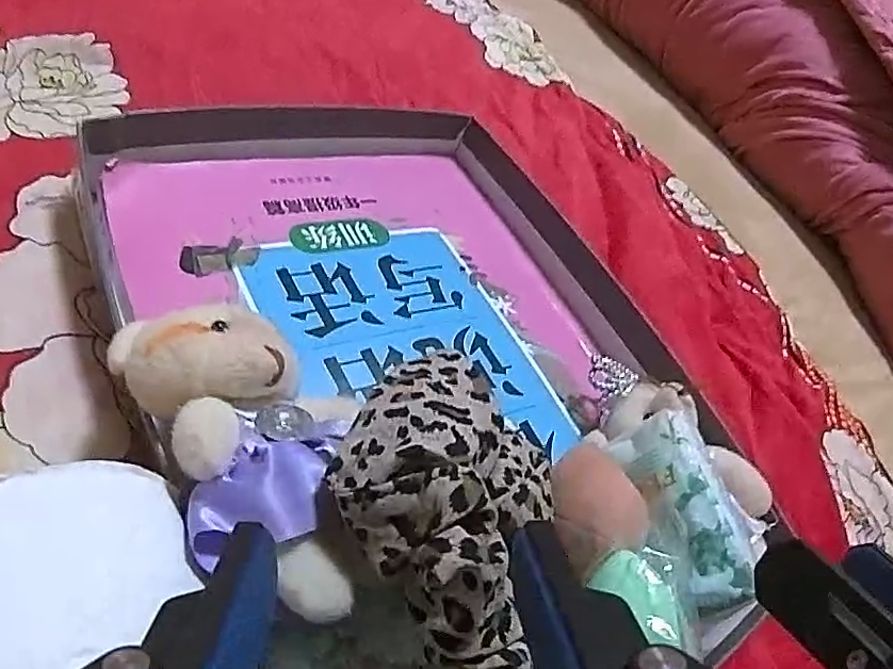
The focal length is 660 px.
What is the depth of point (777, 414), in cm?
32.4
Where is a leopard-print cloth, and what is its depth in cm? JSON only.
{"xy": [450, 532], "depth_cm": 14.3}
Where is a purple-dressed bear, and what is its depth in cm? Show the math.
Pixel: (237, 414)
Edge pixels: (189, 491), (350, 422)
Apparent size = sqrt((350 - 189)^2 + (491 - 422)^2) = 175 px
True size: about 4.4 cm
Distance = focal length * true size / apparent size = 660 * 4.4 / 175 = 16.6 cm
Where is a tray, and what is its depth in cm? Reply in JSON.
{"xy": [460, 127], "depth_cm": 36.4}
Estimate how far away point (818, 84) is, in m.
0.504
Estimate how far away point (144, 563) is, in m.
0.124
